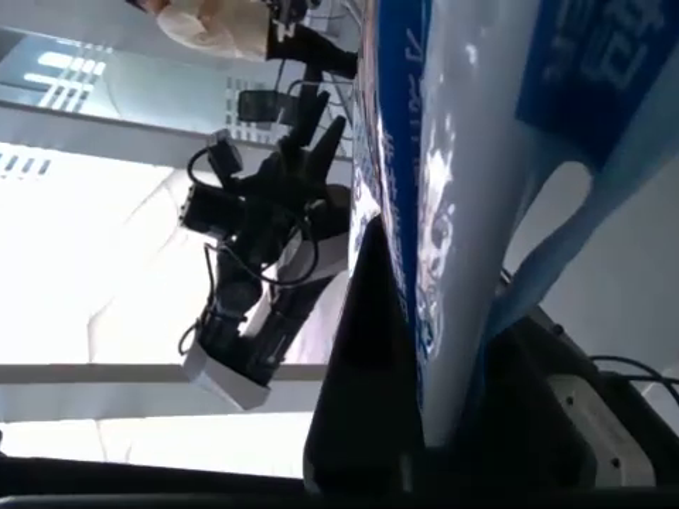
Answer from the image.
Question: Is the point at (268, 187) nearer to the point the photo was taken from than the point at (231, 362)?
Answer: yes

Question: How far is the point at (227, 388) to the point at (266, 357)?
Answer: 7.3 centimetres

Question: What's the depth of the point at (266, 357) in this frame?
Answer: 69.9 centimetres

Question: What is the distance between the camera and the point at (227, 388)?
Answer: 69.4 centimetres

